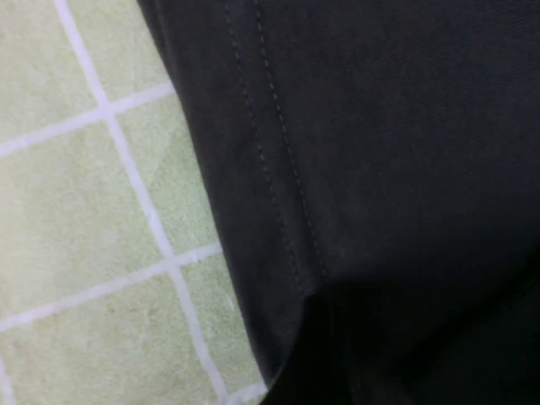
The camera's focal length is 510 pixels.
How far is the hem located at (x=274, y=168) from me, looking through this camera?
Roughly 12 cm.
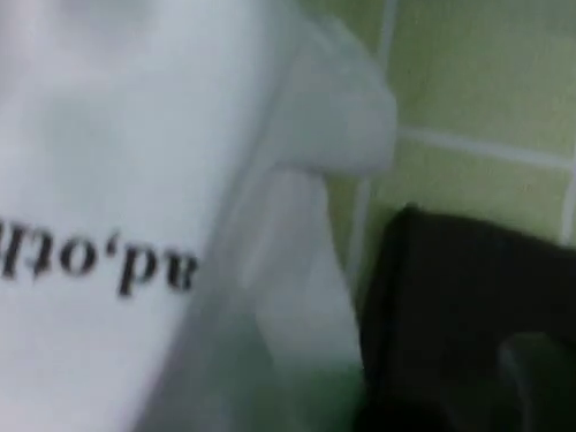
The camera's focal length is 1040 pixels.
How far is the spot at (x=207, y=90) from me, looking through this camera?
Roughly 10 cm.
